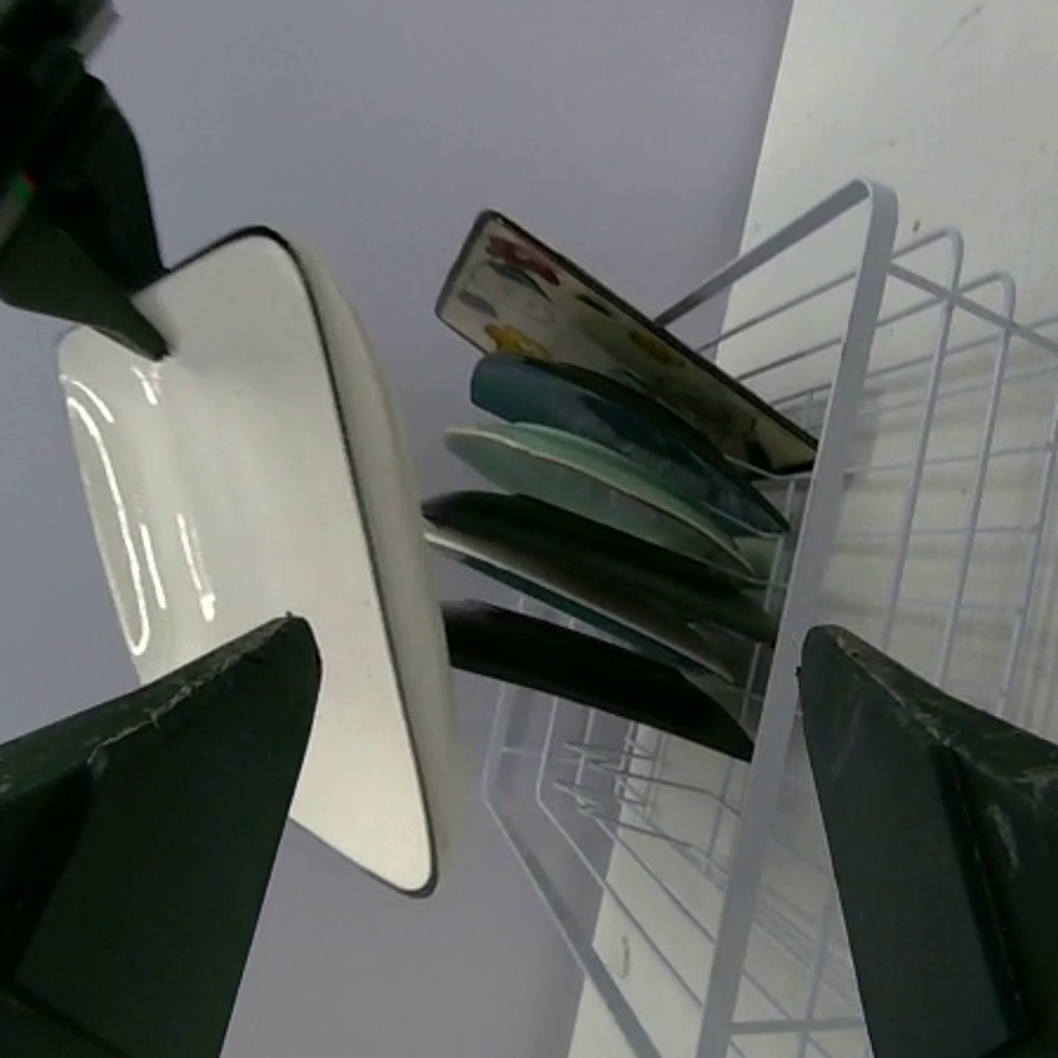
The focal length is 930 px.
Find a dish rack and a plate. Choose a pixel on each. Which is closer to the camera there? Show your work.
Dish rack: at (677, 861), depth ≈ 55.5 cm
Plate: at (592, 392), depth ≈ 44.8 cm
Compare the depths: 44.8 < 55.5
Closer to the camera: plate
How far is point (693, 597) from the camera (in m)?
0.428
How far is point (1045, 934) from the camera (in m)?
0.068
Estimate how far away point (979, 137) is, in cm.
44.3
